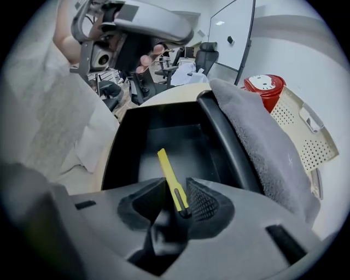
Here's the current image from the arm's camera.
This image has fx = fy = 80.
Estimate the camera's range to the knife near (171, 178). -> 10.8 centimeters
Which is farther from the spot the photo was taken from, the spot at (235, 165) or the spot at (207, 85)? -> the spot at (207, 85)
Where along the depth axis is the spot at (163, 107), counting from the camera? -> 13.0 centimeters
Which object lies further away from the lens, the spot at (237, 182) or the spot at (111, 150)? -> the spot at (111, 150)
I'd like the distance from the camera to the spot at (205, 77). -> 94.2 centimeters
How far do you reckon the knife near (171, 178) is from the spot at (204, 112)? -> 10.5 centimeters
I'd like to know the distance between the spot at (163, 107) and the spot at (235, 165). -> 12.6 centimeters
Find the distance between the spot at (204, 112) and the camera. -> 11.2 centimeters
